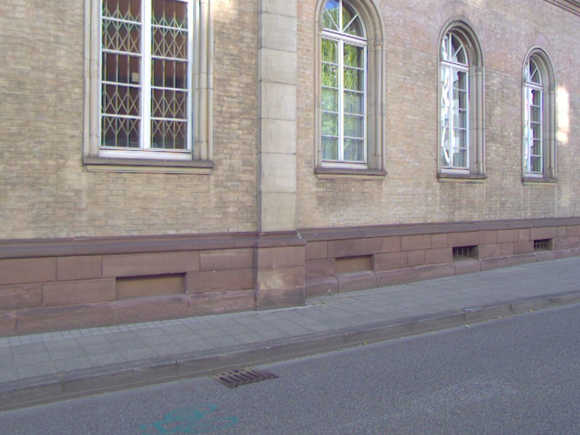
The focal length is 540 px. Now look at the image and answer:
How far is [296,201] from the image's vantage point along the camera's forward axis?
7.69m

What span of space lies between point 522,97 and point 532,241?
3.15 metres

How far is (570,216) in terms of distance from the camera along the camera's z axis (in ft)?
43.8

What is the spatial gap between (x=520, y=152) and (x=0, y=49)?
1074 centimetres

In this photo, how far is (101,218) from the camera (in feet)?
19.5

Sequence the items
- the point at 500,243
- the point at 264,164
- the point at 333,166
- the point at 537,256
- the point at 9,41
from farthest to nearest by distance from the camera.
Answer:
the point at 537,256 > the point at 500,243 > the point at 333,166 > the point at 264,164 > the point at 9,41

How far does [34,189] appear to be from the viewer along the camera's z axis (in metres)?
5.54

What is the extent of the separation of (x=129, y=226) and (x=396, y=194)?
4777 mm

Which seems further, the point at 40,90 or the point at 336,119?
the point at 336,119

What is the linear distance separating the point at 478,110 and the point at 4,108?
8.58m

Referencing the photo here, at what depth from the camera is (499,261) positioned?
11.0 meters

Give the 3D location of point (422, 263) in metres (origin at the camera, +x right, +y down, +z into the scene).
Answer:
(2.27, 0.75, 9.45)

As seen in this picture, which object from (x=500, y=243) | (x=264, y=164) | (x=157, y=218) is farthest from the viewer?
(x=500, y=243)

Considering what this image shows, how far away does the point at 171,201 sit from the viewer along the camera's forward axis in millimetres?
6353

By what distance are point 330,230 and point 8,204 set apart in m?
4.39

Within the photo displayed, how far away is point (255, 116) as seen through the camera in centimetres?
687

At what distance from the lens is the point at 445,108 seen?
1034cm

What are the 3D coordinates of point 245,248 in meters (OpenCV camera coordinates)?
(-0.56, 0.37, 6.82)

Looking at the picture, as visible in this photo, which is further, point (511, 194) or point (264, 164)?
point (511, 194)

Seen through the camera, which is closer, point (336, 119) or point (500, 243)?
point (336, 119)

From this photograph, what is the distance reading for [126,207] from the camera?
6.10 metres

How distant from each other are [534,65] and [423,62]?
4.57 meters

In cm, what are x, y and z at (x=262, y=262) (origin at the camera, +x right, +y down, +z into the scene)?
(-36, 54, 684)
